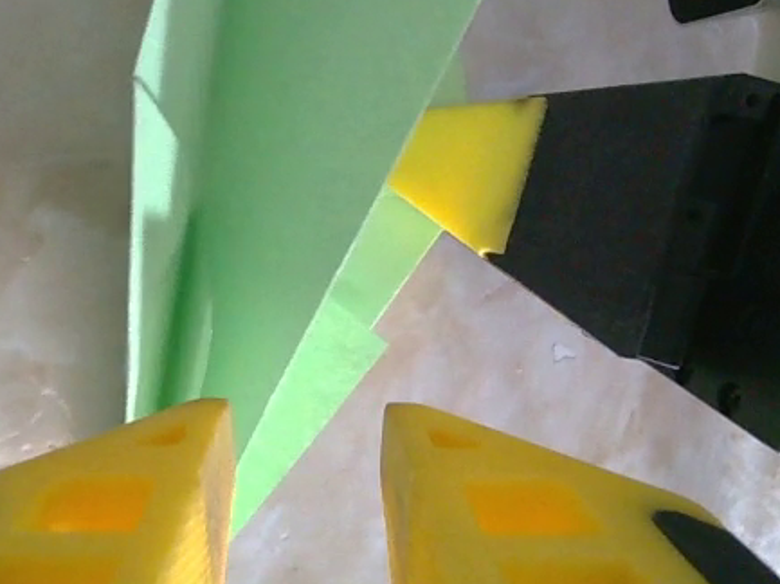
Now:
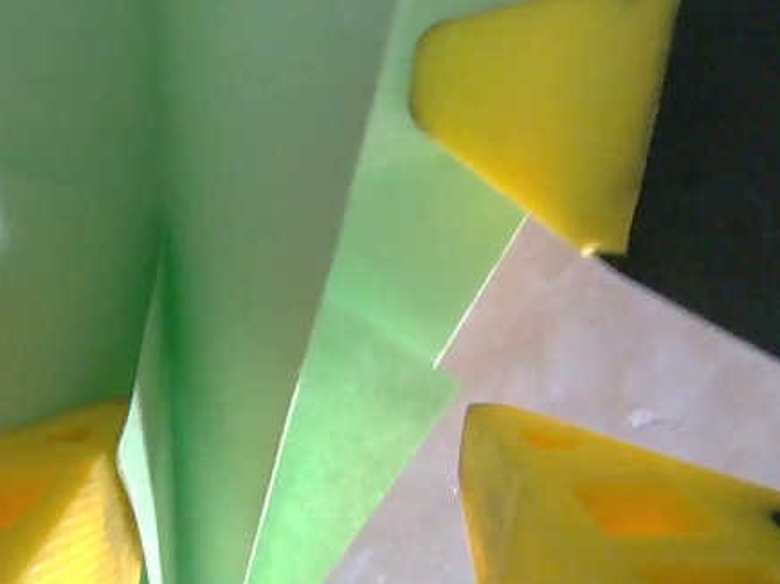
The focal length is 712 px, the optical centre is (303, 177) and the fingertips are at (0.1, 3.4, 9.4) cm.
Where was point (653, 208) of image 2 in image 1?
[520, 230]
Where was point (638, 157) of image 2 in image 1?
[514, 201]
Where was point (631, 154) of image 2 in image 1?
[510, 198]
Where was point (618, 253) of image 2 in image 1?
[499, 254]
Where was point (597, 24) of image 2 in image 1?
[498, 122]
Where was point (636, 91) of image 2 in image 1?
[516, 164]
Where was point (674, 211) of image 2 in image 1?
[531, 233]
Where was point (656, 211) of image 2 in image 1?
[521, 232]
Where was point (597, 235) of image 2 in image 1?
[488, 243]
